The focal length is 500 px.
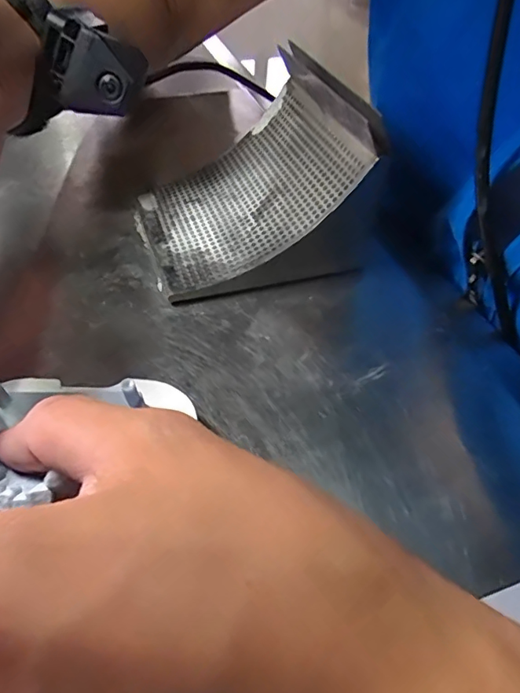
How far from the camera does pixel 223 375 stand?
0.200 metres

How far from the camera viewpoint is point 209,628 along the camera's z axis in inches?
3.04

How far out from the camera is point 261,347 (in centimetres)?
21.2

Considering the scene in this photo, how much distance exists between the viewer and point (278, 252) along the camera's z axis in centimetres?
22.5

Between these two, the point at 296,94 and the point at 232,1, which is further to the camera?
the point at 232,1

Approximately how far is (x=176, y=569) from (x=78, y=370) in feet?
0.443

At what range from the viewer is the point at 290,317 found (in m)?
0.225

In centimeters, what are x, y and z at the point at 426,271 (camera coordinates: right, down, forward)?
(8.9, -4.0, 26.6)

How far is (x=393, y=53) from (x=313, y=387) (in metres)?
0.193

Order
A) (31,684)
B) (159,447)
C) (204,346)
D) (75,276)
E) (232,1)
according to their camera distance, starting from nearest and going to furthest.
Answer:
(31,684), (159,447), (204,346), (75,276), (232,1)

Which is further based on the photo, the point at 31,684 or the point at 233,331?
the point at 233,331

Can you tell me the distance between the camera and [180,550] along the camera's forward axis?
0.277 ft

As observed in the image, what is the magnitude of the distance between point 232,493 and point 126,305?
147mm

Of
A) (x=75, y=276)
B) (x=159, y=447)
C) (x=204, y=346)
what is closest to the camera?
(x=159, y=447)

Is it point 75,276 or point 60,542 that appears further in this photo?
point 75,276

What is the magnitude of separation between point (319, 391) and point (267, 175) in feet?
0.398

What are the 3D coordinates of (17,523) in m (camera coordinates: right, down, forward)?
(-0.040, 0.029, 0.082)

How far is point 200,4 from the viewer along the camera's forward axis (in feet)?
1.095

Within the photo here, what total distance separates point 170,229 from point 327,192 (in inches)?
3.24

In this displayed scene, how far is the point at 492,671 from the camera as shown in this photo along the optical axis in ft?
0.272

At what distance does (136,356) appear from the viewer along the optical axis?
0.206 metres

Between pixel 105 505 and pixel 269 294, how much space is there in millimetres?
157

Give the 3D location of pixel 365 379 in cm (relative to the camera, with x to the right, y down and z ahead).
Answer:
(4.3, 1.4, 20.2)
